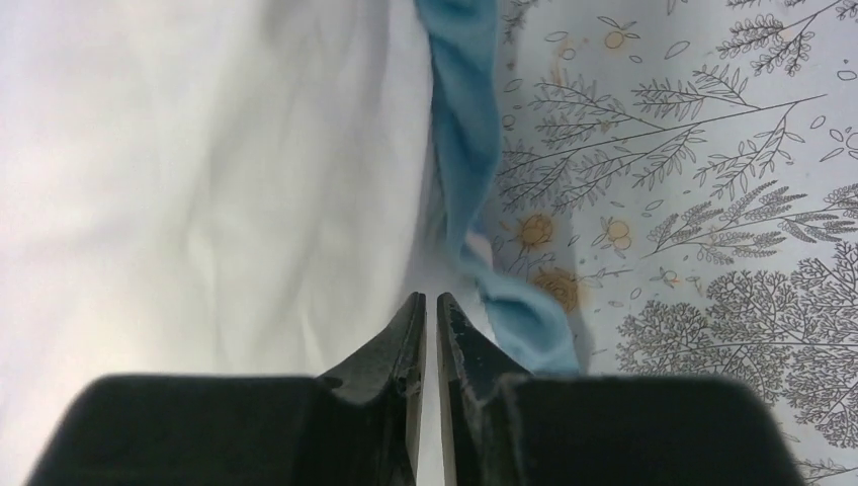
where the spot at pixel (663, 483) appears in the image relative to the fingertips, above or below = below
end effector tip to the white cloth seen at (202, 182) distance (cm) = 18.0
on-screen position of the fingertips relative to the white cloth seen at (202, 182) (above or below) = below
